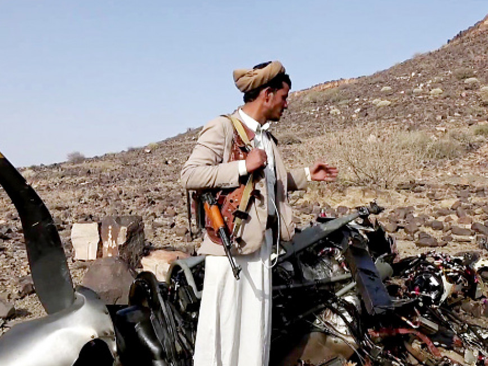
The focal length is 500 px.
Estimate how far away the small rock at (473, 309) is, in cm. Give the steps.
Opposite edges: (461, 308), (483, 308)
Actual size ≈ 20.2 cm
Apparent size = 483 − 461 = 22 px
Distance = focal length × actual size ÷ apparent size = 500 × 20.2 ÷ 22 = 459.1 cm
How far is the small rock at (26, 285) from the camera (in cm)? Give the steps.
Opposite edges: (24, 276), (24, 297)
Actual size ≈ 21.8 cm
Apparent size = 297 − 276 = 21 px
Distance = focal length × actual size ÷ apparent size = 500 × 21.8 ÷ 21 = 519.0 cm
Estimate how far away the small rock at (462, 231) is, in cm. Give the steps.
Opposite edges: (450, 229), (472, 233)
Actual size ≈ 29.6 cm
Apparent size = √((472 − 450)² + (233 − 229)²) = 22 px
Distance = focal length × actual size ÷ apparent size = 500 × 29.6 ÷ 22 = 672.7 cm
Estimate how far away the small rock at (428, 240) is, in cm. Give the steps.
Opposite edges: (418, 233), (445, 245)
Actual size ≈ 38.6 cm
Apparent size = √((445 − 418)² + (245 − 233)²) = 30 px
Distance = focal length × actual size ÷ apparent size = 500 × 38.6 ÷ 30 = 643.3 cm
